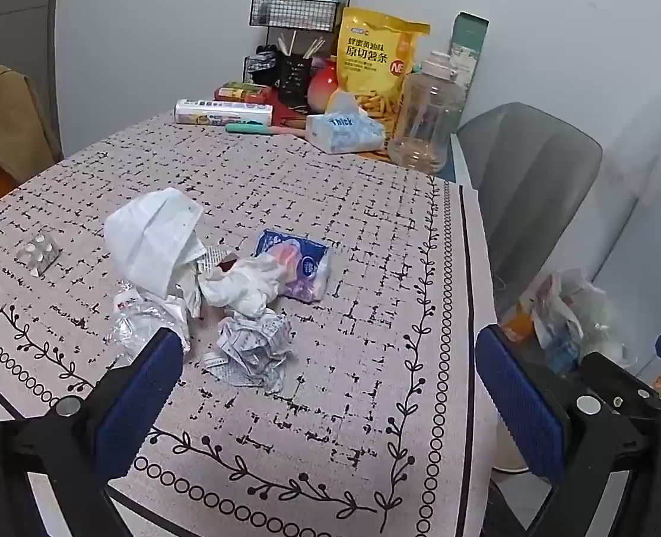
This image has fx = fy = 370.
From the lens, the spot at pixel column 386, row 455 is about 25 cm away.
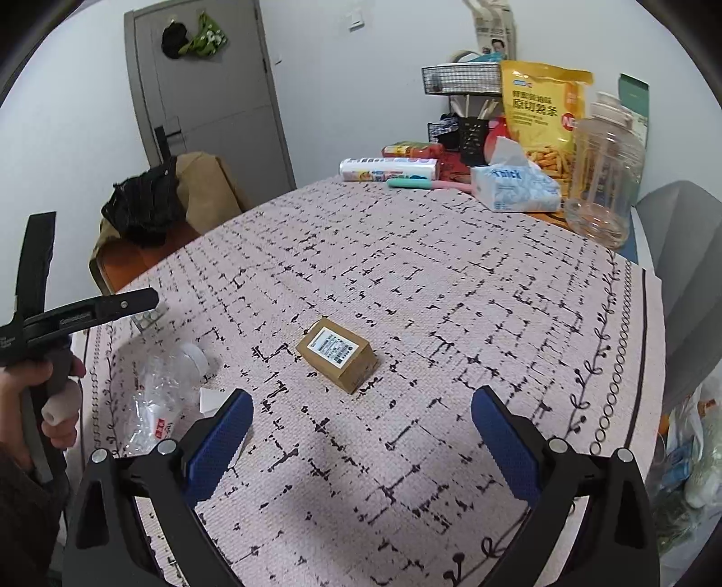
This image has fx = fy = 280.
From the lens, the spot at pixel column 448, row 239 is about 32 cm away.
